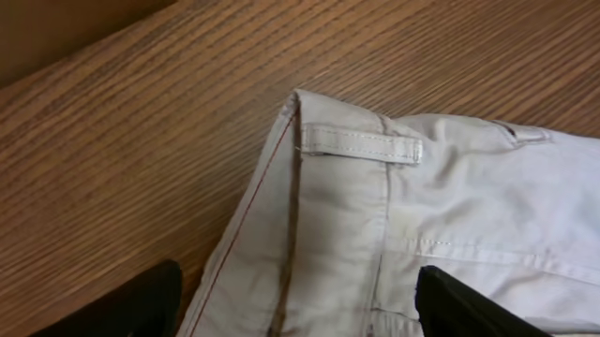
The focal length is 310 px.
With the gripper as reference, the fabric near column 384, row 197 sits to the right.
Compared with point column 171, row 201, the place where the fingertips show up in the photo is lower.
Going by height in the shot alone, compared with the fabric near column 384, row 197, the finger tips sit lower.
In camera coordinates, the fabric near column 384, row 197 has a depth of 5in.
